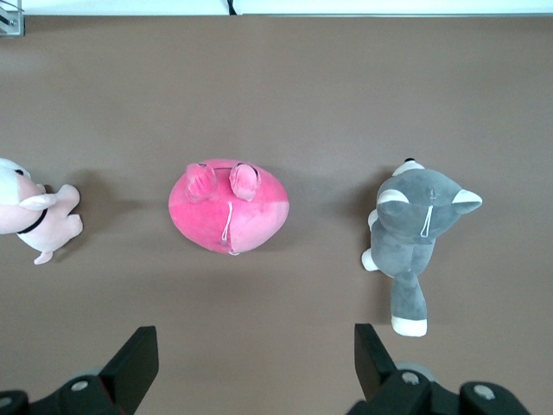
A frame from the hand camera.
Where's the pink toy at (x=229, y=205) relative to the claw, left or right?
For the pink toy at (x=229, y=205), it's left.
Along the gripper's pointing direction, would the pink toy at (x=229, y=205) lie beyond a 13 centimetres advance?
Yes
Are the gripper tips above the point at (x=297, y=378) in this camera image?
Yes.
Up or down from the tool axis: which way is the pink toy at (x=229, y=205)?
It's up in the gripper's frame.
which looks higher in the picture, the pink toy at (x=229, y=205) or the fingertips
In the picture, the pink toy at (x=229, y=205) appears higher than the fingertips.
